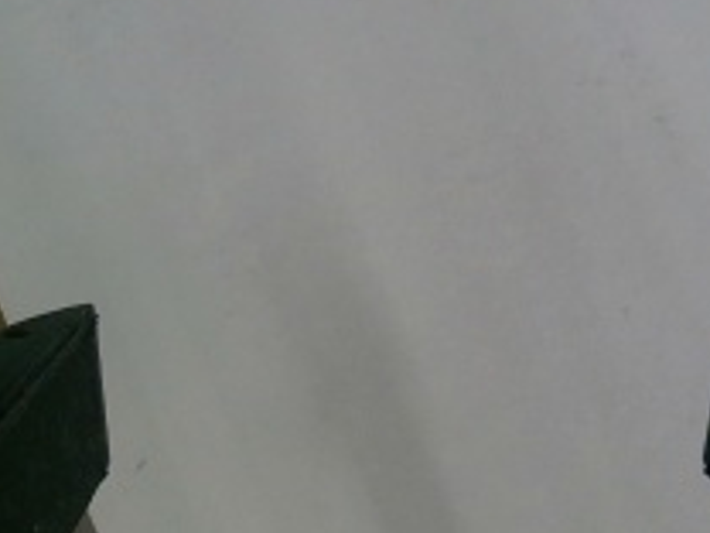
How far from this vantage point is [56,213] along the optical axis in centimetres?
22.0

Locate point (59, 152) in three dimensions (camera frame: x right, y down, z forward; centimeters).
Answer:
(-8.9, -3.4, 22.3)

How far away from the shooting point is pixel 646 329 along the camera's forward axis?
0.213 m

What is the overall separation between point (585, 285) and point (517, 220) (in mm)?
27

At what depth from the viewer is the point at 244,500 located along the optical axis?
20.7 cm

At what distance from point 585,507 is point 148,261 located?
143 millimetres

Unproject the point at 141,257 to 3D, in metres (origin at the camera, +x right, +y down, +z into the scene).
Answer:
(-0.063, -0.002, 0.218)

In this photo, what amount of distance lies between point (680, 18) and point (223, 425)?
0.595 ft

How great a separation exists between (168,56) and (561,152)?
121 mm

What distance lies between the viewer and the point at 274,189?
220 mm

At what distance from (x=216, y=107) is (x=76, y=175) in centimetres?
4.7

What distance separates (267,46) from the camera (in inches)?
8.95

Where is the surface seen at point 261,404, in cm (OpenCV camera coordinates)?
(-2.7, 4.0, 21.1)

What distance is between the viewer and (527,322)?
21.4 centimetres

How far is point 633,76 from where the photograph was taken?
8.85 inches

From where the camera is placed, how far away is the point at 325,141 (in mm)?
222

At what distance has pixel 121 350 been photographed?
0.701 ft

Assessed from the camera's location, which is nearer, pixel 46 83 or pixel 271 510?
pixel 271 510

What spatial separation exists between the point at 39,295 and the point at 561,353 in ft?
0.502
